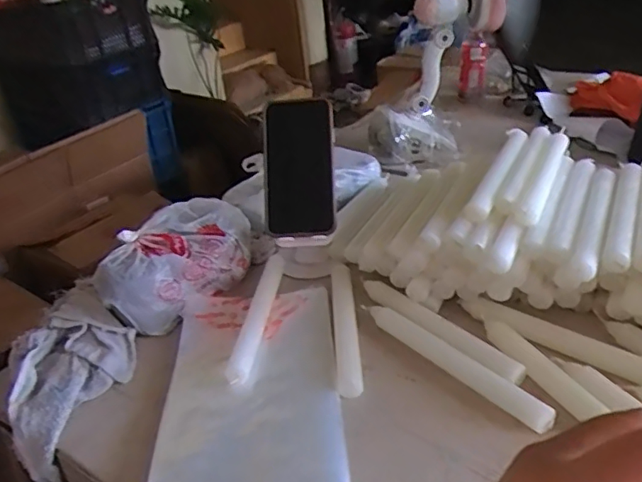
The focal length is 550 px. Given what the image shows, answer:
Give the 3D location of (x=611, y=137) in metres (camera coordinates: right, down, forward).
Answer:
(0.463, -0.164, 0.877)

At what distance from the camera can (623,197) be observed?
0.568 m

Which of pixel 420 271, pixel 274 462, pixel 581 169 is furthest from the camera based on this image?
pixel 581 169

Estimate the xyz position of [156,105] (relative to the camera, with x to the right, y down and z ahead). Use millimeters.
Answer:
(-657, -543, 2204)

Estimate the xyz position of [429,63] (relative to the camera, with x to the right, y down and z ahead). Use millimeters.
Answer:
(175, -287, 890)

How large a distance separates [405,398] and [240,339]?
171mm

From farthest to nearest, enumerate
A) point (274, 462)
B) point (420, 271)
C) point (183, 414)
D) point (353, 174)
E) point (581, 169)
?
point (353, 174) → point (581, 169) → point (420, 271) → point (183, 414) → point (274, 462)

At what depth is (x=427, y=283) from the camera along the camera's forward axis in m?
0.576

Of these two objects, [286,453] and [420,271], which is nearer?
[286,453]

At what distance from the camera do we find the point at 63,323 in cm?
59.3

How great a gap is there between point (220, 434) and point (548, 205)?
38.0 cm

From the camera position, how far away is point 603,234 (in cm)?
51.1

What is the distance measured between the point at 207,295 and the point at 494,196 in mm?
326

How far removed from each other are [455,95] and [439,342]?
77.2 centimetres

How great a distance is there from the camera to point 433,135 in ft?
3.035

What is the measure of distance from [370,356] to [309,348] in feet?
0.199

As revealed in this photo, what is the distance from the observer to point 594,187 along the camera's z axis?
59.1 centimetres

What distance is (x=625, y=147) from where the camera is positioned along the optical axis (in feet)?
2.867

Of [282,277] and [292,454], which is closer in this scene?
[292,454]

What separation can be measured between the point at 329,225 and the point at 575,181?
27.2 cm

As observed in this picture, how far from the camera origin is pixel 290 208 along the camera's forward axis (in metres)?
0.625

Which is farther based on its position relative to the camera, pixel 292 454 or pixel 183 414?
pixel 183 414

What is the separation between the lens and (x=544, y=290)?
1.771 feet
